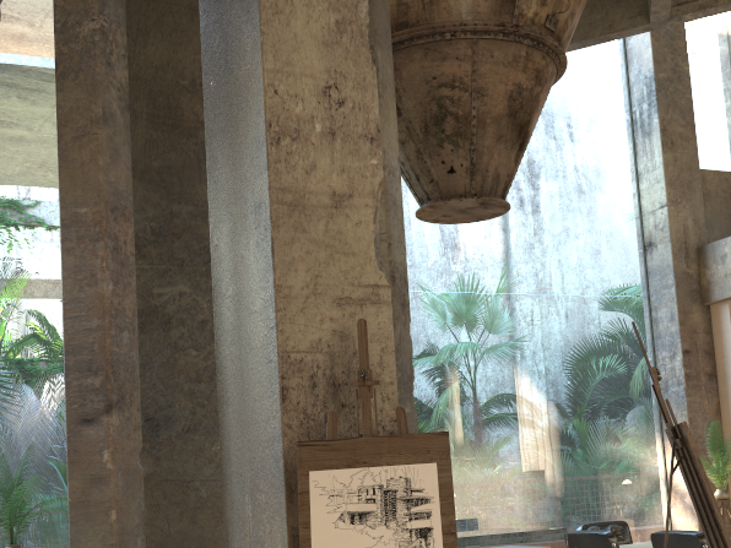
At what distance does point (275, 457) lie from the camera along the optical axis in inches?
205

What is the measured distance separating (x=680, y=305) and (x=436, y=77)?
5.51m

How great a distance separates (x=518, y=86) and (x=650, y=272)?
5.15 metres

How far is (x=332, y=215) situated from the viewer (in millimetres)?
5474

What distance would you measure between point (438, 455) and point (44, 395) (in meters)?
37.8

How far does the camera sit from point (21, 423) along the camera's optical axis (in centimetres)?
4066

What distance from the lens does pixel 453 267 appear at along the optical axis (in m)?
53.5

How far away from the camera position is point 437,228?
177ft

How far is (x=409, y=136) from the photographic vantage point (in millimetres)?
9078

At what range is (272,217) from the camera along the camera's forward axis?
17.5 ft

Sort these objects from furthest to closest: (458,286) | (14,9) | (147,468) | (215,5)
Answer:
(458,286), (14,9), (147,468), (215,5)

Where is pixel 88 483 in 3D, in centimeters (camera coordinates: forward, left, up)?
(619, 159, -121)

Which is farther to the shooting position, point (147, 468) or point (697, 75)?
point (697, 75)

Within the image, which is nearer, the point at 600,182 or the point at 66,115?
the point at 66,115

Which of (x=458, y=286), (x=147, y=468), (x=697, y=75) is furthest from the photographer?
(x=697, y=75)

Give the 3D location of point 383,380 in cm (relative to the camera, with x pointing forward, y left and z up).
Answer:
(539, -9, -54)

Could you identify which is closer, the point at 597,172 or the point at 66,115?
the point at 66,115

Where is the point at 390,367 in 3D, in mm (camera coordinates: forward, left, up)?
(5419, -128, -472)

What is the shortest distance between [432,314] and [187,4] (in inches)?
1746

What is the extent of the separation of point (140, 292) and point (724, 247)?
24.0ft

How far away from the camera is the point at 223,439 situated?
6022mm

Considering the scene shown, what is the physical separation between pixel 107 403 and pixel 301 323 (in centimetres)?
160

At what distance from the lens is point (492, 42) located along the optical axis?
877 cm
